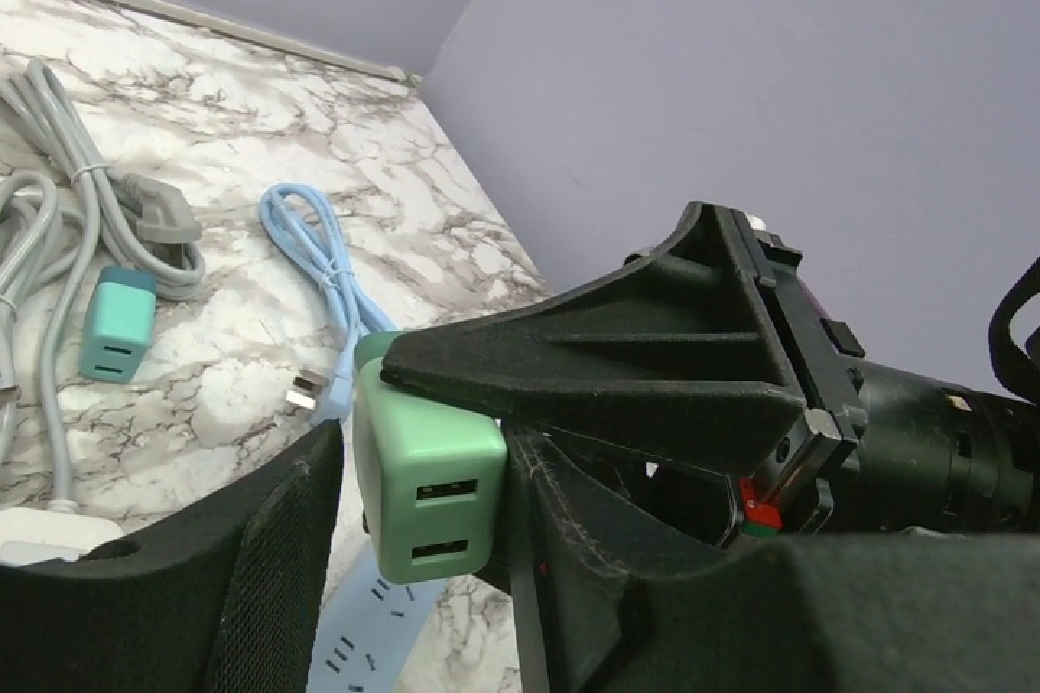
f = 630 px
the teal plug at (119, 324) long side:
5.8 cm
